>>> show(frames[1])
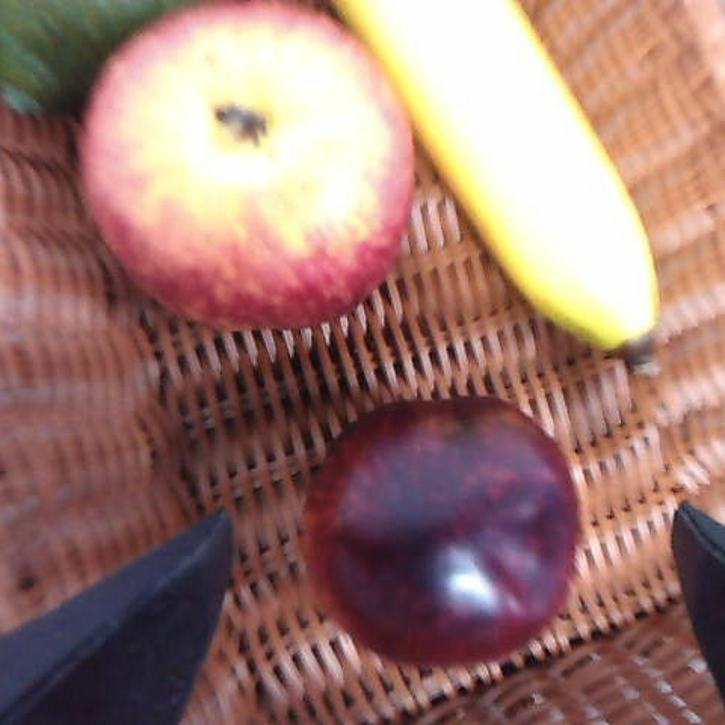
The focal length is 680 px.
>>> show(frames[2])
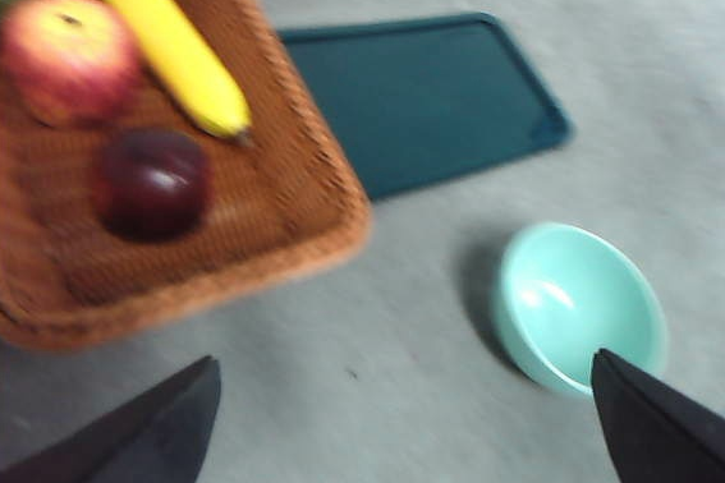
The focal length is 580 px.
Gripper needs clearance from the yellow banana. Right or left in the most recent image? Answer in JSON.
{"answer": "right"}

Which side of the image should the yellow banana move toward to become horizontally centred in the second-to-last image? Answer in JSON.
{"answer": "left"}

